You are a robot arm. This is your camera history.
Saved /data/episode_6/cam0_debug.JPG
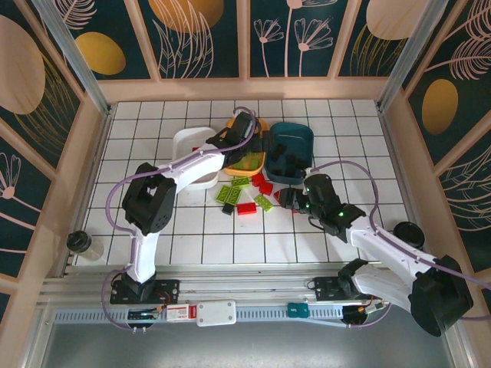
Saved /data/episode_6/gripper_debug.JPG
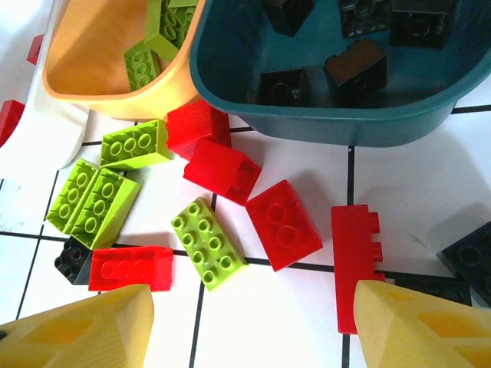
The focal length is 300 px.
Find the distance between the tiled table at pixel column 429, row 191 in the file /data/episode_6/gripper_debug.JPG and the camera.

18 cm

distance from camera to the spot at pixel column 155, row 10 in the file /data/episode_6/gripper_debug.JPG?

27 cm

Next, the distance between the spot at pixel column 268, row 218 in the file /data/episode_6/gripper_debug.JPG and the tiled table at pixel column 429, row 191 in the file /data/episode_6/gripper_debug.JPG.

10 cm

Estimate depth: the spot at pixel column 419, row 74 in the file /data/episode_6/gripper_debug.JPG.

19 cm

